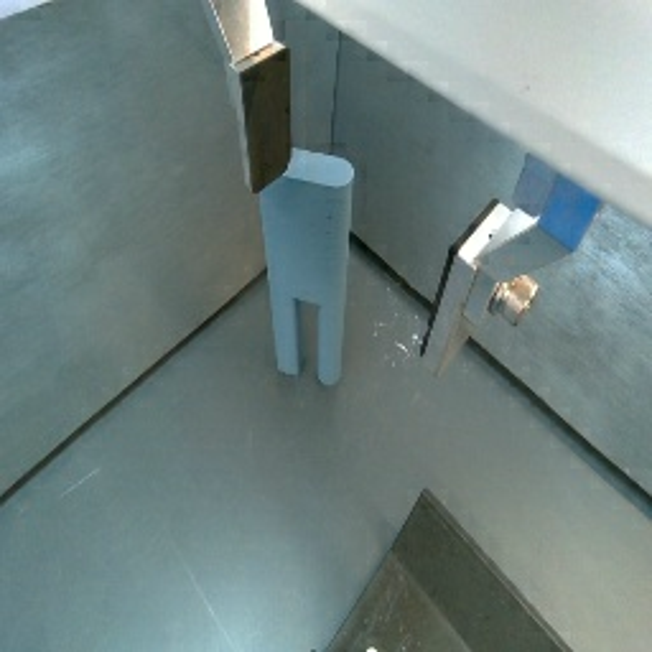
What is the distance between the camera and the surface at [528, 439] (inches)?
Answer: 12.0
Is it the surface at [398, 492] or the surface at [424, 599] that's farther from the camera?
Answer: surface at [398, 492]
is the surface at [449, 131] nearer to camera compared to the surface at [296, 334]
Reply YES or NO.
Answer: NO
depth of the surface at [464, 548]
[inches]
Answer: 9.3
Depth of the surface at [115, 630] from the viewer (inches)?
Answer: 9.7
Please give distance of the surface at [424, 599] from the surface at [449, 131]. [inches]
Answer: 11.0
